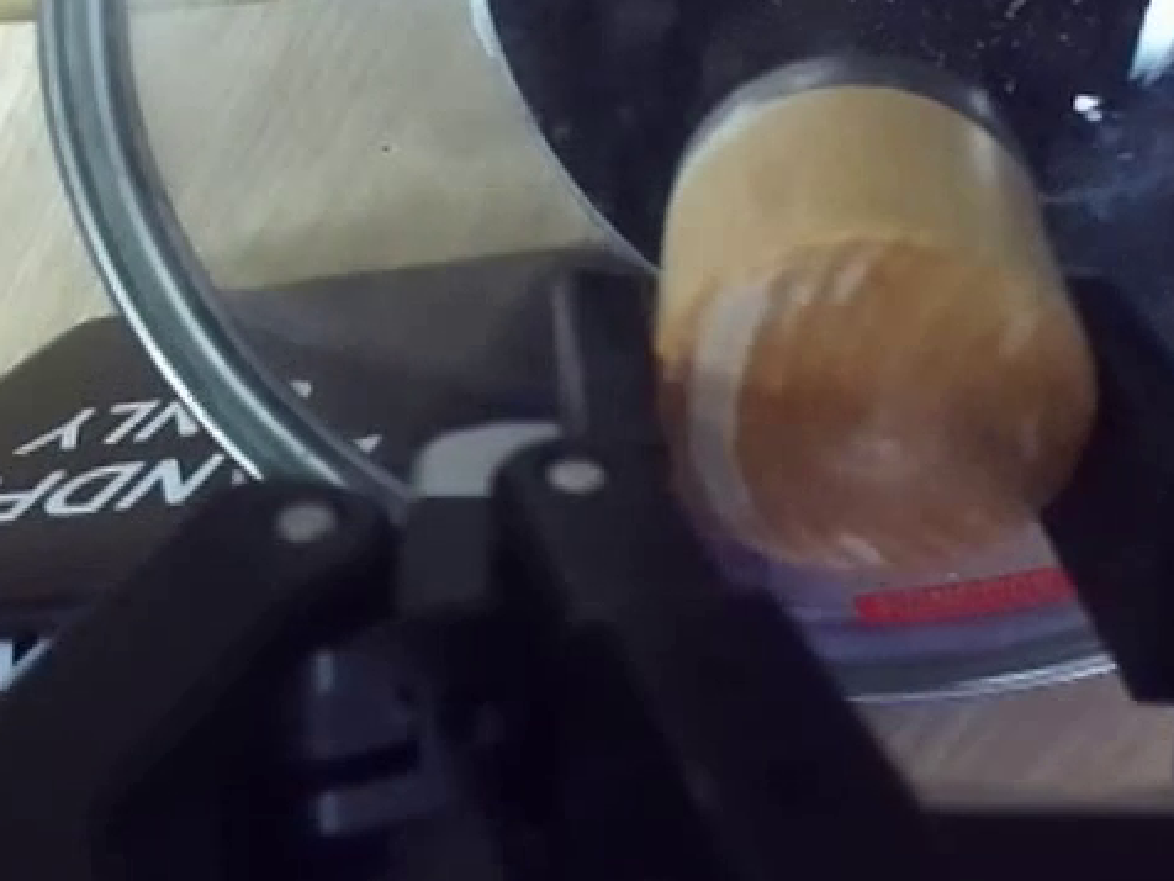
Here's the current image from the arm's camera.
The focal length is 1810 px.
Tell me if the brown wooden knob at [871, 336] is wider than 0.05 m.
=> No.
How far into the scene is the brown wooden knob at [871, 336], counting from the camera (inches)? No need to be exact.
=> The brown wooden knob at [871, 336] sits about 6 in away.
